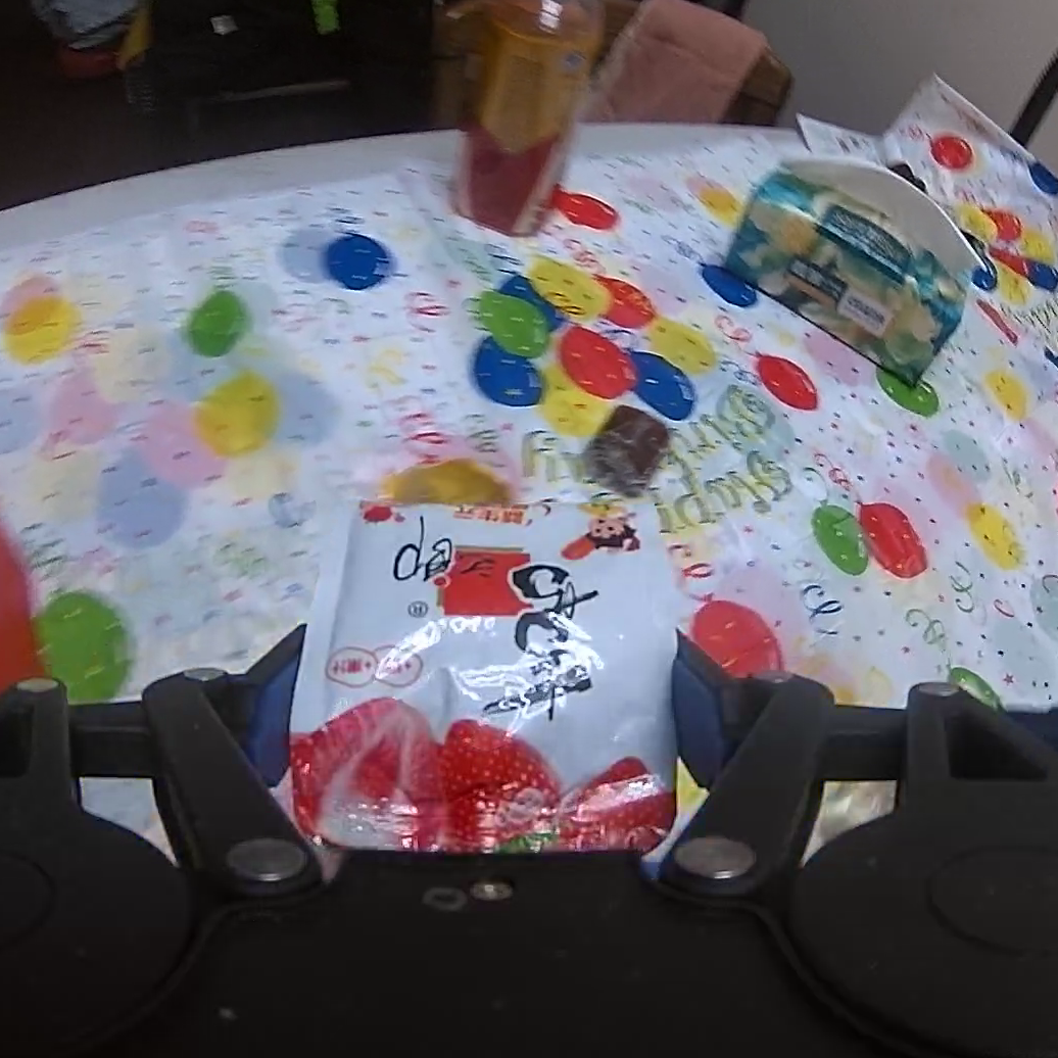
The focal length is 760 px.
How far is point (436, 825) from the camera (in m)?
0.109
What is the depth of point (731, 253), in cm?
47.4
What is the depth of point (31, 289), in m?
0.378
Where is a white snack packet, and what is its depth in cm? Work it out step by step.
Pixel: (490, 636)
Endpoints: (298, 674), (670, 681)
Apparent size = √((670 − 298)² + (681 − 674)²) = 372 px
True size ≈ 6.3 cm
Depth = focal length × true size / apparent size = 760 × 6.3 / 372 = 12.9 cm
